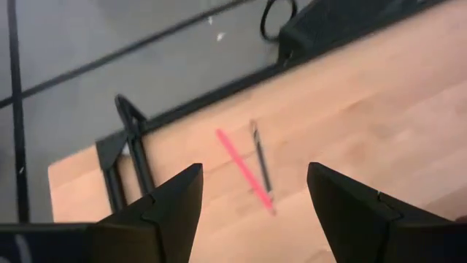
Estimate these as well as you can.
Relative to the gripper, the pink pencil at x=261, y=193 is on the right.
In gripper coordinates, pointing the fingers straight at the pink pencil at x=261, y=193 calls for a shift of 3.2 cm to the right and 17.1 cm down.
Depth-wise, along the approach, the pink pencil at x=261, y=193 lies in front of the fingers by 23.6 cm.
